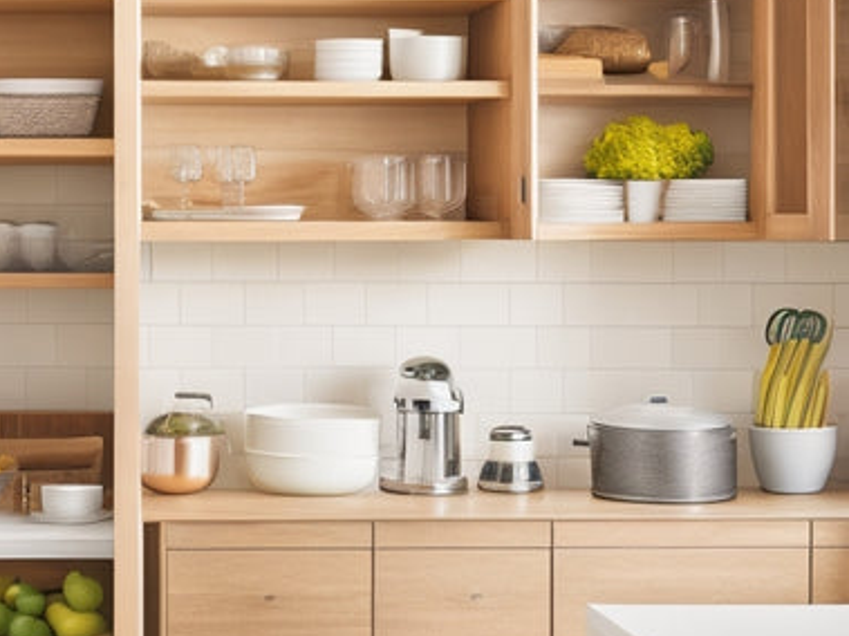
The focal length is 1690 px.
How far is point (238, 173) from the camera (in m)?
4.328
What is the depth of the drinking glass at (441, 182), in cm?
432.4
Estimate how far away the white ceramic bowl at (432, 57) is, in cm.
430.1
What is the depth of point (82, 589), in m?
4.199
